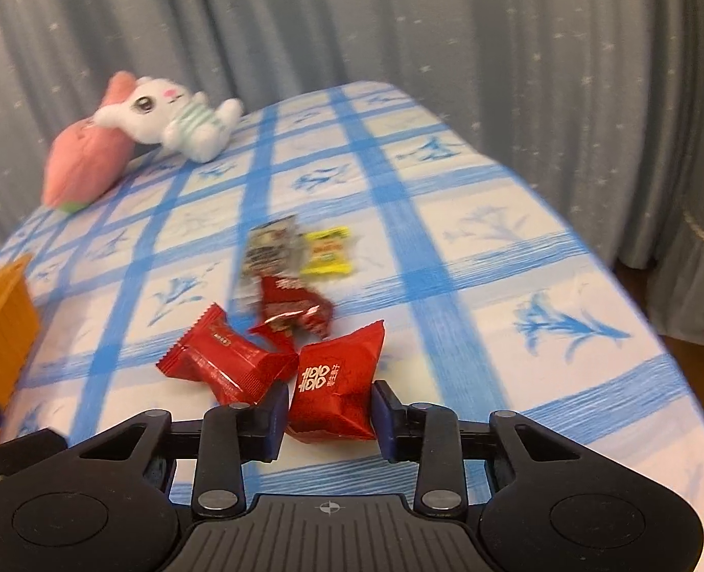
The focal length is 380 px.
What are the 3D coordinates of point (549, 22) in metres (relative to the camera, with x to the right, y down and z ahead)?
(0.471, -0.616, 0.645)

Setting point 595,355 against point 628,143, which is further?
point 628,143

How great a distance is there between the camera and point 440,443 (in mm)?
77

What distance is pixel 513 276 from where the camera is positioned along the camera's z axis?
216mm

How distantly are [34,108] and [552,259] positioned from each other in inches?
37.69

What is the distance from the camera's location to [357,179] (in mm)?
338

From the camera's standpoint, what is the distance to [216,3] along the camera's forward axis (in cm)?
53.5

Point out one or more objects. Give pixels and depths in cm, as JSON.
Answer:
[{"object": "grey packet", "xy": [272, 246], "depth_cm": 25.7}, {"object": "red snack packet", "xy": [335, 389], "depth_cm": 13.4}, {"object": "dark red wrapper", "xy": [295, 307], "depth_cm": 20.1}, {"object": "yellow sweet", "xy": [328, 251], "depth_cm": 25.4}]

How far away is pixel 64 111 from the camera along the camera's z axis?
1.923ft

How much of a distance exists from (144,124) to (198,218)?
192mm

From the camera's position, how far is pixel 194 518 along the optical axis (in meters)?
0.050

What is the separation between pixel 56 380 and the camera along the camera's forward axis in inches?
9.02

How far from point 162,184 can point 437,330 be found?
1.424 ft

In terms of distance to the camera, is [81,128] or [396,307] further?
[81,128]

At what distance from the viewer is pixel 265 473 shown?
15.8 cm

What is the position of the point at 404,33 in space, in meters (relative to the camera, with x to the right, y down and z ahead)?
(0.113, -0.504, 0.640)

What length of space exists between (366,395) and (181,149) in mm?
447
